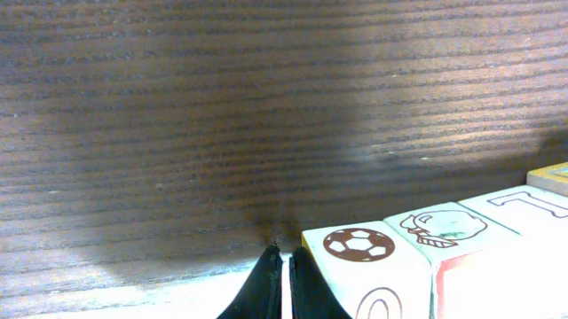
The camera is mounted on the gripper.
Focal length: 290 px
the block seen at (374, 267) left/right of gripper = right
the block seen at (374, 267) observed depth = 7.9cm
